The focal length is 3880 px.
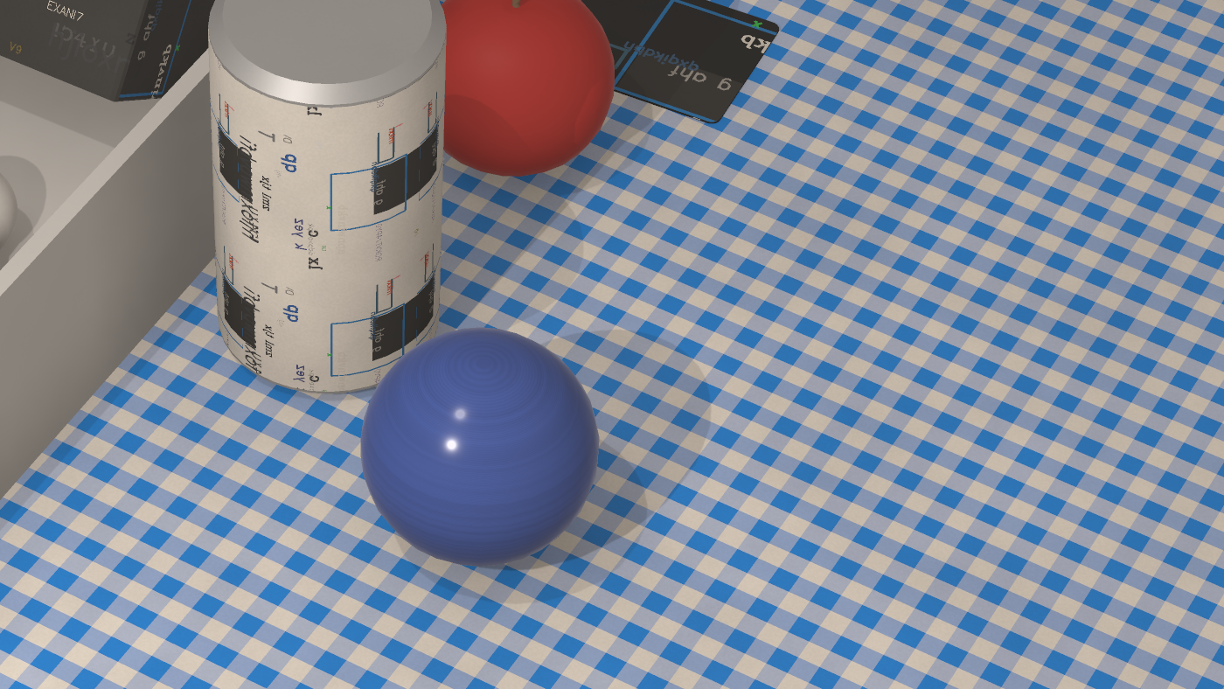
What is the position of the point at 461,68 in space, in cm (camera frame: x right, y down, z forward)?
(-4.6, -8.3, 117.3)

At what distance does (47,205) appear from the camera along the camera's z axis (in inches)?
46.75

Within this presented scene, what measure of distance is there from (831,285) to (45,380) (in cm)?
24.4

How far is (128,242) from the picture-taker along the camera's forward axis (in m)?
1.121

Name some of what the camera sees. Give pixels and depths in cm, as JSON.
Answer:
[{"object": "can", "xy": [327, 184], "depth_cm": 107.7}, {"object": "card", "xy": [683, 52], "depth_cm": 125.5}]

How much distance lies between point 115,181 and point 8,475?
0.090m

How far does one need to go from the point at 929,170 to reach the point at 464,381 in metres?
0.226

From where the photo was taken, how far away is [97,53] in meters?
1.170

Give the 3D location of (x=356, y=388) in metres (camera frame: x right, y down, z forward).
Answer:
(-0.075, 0.013, 1.137)

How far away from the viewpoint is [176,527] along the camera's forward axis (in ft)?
3.618

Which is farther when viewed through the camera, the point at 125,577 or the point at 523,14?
the point at 523,14

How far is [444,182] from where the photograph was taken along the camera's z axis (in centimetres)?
120.8

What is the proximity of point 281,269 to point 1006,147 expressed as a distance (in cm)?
25.8

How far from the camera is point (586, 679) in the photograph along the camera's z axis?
1.071 metres

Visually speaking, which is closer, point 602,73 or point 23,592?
point 23,592

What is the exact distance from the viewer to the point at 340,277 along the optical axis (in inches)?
43.43

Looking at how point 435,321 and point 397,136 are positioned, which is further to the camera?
point 435,321

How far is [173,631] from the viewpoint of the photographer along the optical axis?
1.076m
